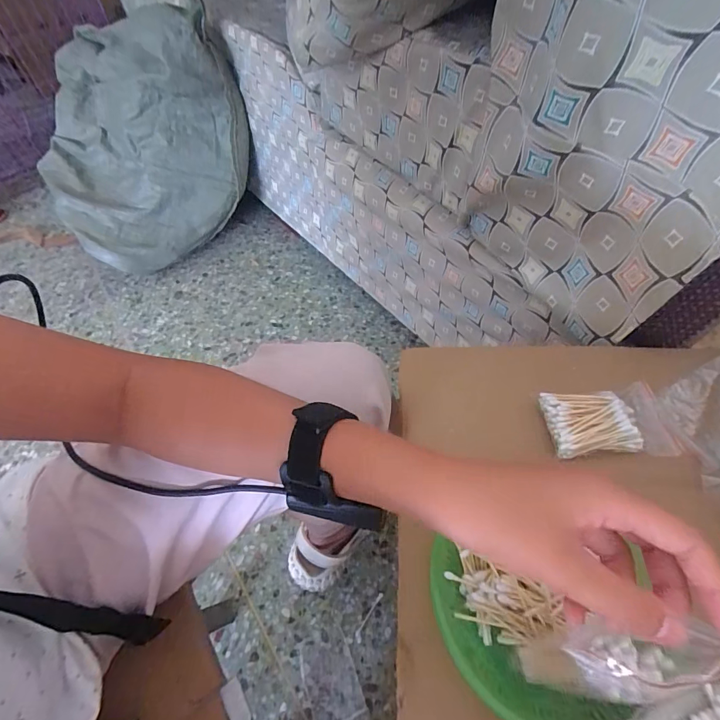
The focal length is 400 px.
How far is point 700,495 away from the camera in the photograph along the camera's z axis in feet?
1.104

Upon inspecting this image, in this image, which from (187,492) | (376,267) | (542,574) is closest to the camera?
(542,574)

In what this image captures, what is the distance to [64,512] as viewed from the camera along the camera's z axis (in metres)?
0.319

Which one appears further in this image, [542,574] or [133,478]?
[133,478]

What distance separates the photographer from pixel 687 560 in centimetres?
18.7

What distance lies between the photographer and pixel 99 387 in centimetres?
25.7

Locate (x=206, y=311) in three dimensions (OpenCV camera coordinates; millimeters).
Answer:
(-435, -142, 1124)

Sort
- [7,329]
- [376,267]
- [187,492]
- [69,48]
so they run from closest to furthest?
1. [7,329]
2. [187,492]
3. [376,267]
4. [69,48]

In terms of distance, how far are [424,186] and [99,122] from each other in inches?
38.99

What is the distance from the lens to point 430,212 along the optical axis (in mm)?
686

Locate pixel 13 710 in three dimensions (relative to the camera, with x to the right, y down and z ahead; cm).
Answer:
(-22.8, 23.0, 27.8)

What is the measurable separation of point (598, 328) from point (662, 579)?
0.332 metres

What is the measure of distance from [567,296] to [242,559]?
0.708 meters

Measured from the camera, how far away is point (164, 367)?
284 millimetres

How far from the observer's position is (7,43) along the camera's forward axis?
1456mm

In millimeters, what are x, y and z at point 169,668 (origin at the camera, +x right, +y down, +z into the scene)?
(-184, 297, 404)

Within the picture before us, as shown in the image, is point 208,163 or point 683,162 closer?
point 683,162

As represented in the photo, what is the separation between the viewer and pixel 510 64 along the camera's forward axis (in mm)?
408

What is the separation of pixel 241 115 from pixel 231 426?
107.3 centimetres

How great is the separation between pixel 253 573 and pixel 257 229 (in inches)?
40.27

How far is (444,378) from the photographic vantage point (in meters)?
0.474

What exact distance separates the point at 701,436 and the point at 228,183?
120.3 centimetres

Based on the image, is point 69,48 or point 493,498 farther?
point 69,48
